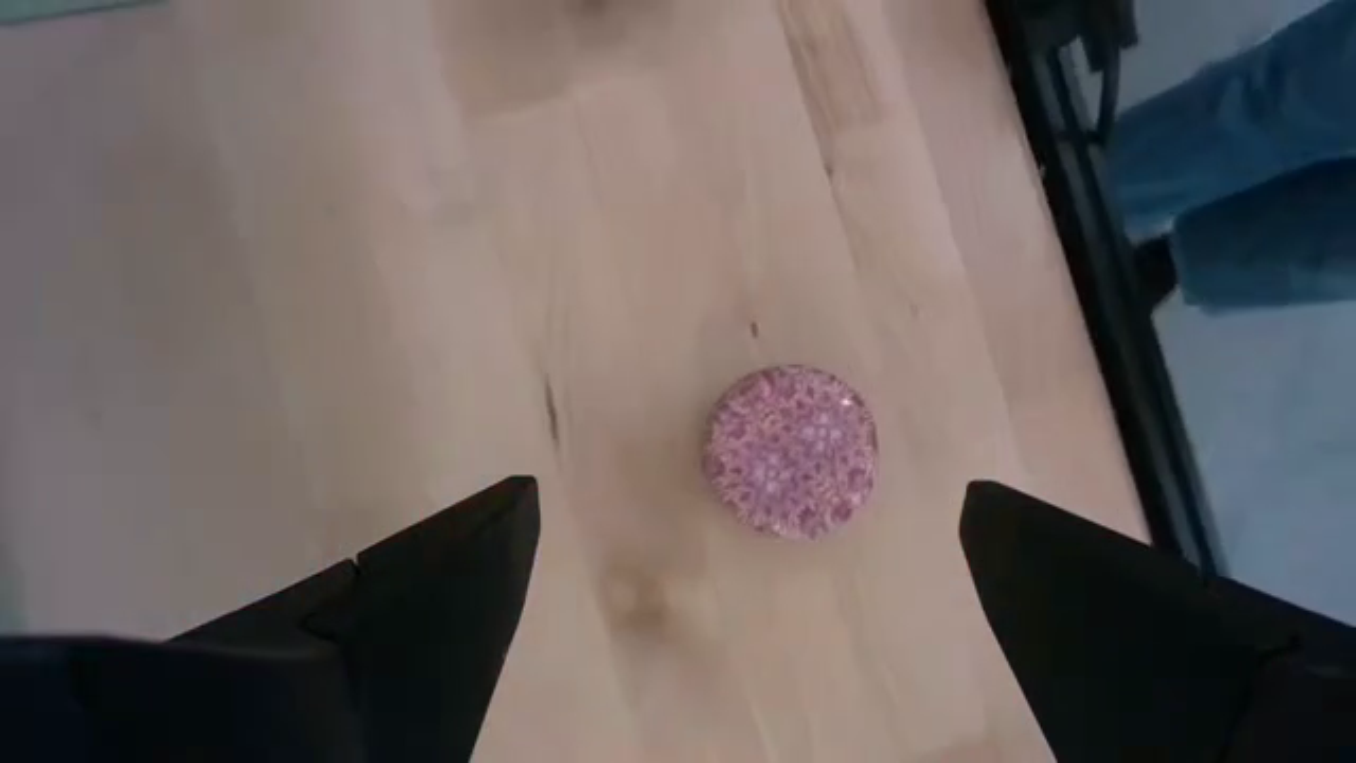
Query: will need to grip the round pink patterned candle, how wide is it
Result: About 2.4 inches.
